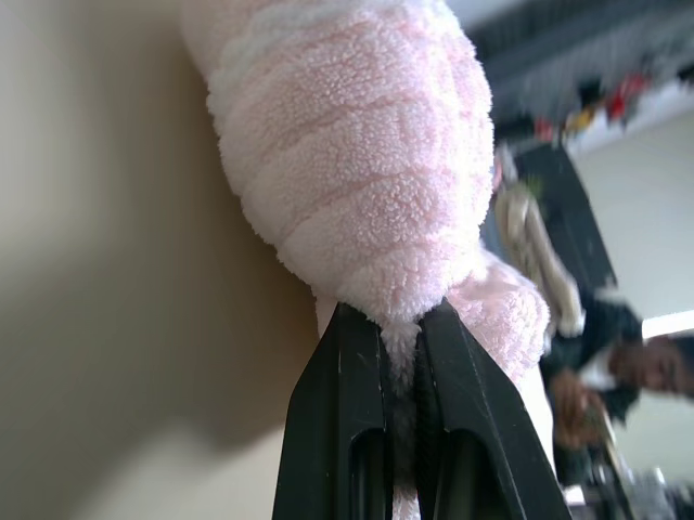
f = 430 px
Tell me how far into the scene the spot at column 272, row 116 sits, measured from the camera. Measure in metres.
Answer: 0.080
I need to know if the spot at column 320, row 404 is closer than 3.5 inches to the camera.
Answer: Yes.
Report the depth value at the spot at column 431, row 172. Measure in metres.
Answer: 0.074
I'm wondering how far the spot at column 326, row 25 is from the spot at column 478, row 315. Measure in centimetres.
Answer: 6.6
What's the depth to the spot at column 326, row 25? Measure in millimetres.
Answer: 78
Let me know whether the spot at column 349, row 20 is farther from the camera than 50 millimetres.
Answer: Yes.
